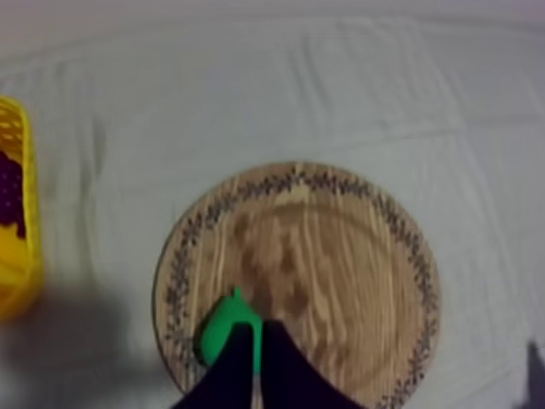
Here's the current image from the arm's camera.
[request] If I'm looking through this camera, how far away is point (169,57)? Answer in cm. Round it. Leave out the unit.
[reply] 55
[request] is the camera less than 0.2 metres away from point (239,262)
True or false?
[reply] false
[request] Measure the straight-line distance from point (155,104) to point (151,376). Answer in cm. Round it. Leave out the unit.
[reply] 33
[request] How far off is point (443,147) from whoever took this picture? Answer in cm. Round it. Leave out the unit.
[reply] 57
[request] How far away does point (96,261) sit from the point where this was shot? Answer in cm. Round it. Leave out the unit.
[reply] 44
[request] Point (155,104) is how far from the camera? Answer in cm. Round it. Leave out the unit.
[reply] 52
